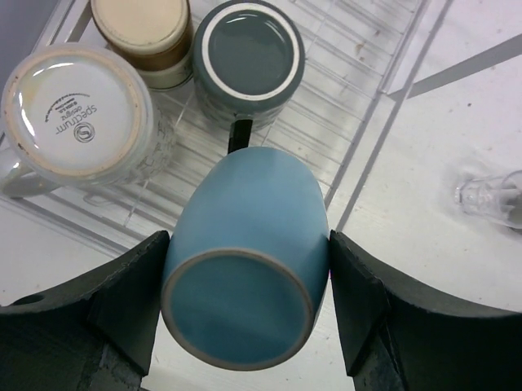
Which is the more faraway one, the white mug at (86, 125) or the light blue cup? the white mug
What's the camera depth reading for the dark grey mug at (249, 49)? 9.2 inches
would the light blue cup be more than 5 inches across no
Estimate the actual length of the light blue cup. 4.3 inches
